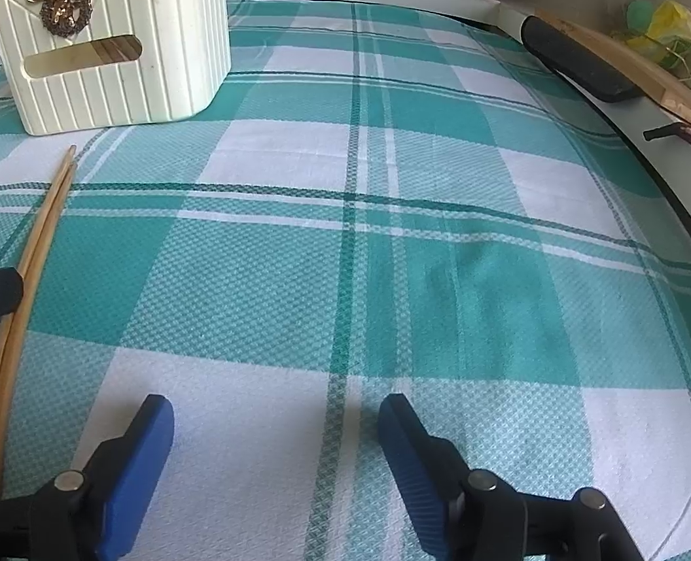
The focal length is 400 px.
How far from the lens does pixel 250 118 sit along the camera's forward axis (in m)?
0.241

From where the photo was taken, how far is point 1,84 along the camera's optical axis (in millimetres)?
317

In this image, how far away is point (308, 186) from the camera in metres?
0.195

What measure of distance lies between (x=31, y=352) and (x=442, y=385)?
15.2 centimetres

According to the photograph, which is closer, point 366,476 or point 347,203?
point 366,476

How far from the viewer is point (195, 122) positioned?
23.5 centimetres

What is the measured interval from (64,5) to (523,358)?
299 mm

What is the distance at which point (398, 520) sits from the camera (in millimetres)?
100

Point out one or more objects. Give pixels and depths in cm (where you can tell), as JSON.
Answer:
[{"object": "holder", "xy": [118, 51], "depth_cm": 18.9}, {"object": "chopsticks", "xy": [33, 272], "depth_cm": 13.8}, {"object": "wooden board", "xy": [639, 72]}]

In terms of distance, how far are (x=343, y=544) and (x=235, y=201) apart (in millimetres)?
151

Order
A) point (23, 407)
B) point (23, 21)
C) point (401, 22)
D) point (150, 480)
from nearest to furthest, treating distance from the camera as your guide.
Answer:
1. point (150, 480)
2. point (23, 407)
3. point (23, 21)
4. point (401, 22)

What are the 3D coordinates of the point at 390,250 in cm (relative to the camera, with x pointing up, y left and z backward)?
(1.3, -1.9, -17.0)

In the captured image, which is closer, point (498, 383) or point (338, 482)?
point (338, 482)

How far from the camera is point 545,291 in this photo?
16.5 centimetres

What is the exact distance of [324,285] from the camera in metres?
0.154

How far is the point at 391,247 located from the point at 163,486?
0.416 feet

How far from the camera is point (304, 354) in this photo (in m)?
0.133

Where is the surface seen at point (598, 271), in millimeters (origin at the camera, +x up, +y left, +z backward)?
(6, -133, -179)
